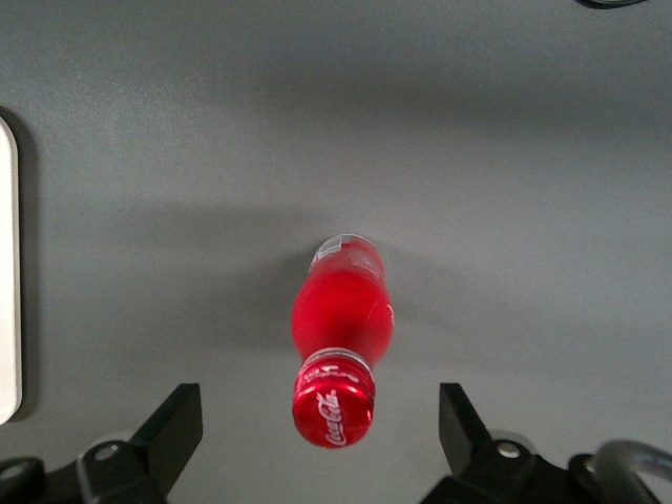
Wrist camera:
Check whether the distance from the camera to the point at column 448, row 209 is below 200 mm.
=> No
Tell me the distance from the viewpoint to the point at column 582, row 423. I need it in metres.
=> Approximately 0.327 m.
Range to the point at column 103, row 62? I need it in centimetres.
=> Estimated at 28.0 cm.
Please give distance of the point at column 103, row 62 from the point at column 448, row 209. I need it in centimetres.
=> approx 26.5 cm
